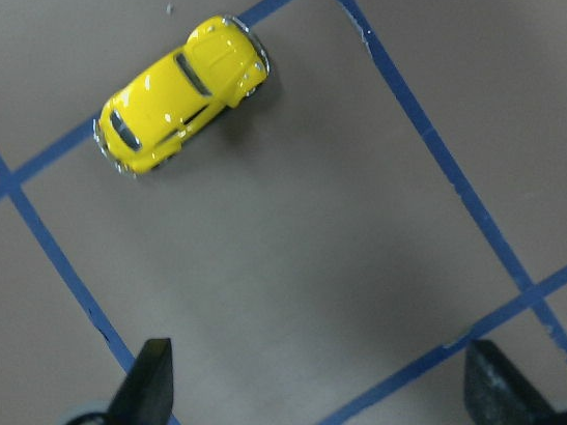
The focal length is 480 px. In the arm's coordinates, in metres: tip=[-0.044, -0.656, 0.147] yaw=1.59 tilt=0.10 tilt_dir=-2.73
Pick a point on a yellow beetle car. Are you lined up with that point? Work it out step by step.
Yellow beetle car: pixel (145, 123)
Spot straight below the gripper: (308, 262)
Error right in the image ≈ -0.089 m
Error up in the image ≈ 0.088 m
Image right, in the arm's axes = (cos(yaw), sin(yaw)) = (cos(1.59), sin(1.59)) = (-0.019, 1.000)
Image up, in the arm's axes = (-sin(yaw), cos(yaw)) = (-1.000, -0.019)
Move = error right · image right + error up · image up = -0.089 · (-0.019, 1.000) + 0.088 · (-1.000, -0.019) = (-0.086, -0.091) m
Target = tip + move = (-0.044, -0.656) + (-0.086, -0.091) = (-0.130, -0.747) m
Distance to move = √((-0.086)² + (-0.091)²) = 0.125 m
Lined up (within 0.02 m)? 0.125 ≥ 0.02, so no
